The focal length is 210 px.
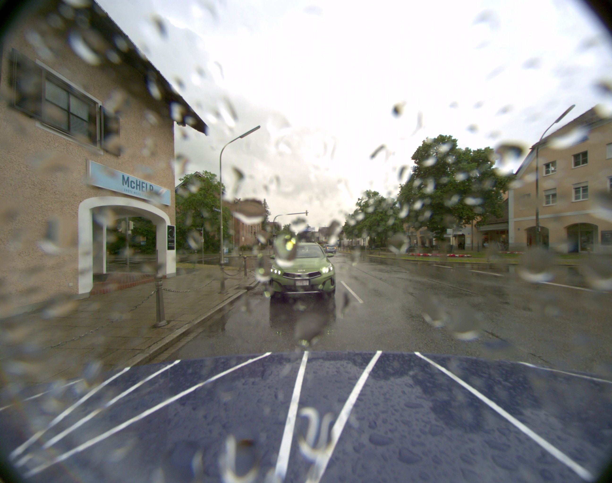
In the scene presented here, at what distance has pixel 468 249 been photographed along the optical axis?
105ft

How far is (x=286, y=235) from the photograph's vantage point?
174ft

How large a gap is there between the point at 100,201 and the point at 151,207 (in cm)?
180

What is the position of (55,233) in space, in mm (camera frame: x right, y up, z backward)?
(-5624, 242, -4806)

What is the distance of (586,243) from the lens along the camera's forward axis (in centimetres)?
2063

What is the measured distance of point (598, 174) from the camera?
18252 millimetres

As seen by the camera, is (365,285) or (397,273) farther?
(397,273)

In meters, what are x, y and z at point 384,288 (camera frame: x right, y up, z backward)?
(2.62, -1.51, -7.27)

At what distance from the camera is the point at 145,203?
7.24 m

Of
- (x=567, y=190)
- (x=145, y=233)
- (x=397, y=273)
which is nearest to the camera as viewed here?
(x=397, y=273)

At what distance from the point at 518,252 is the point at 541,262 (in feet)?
27.6

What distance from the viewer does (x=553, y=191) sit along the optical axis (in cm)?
2149

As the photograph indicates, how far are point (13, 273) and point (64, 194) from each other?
6.27 ft

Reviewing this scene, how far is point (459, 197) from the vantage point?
81.5 ft

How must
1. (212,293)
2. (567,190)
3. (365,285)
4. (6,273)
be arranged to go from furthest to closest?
(567,190)
(365,285)
(212,293)
(6,273)

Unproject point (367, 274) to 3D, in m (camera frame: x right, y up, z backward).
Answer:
(2.89, -1.49, -10.40)

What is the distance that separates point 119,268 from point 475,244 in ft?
131

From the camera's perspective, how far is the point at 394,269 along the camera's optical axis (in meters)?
12.1

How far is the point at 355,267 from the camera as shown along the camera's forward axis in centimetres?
1309

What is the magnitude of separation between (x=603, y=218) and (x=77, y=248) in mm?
33054

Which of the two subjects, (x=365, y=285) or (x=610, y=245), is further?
(x=610, y=245)

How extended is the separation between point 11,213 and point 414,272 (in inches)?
528

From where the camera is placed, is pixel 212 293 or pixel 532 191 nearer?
pixel 212 293
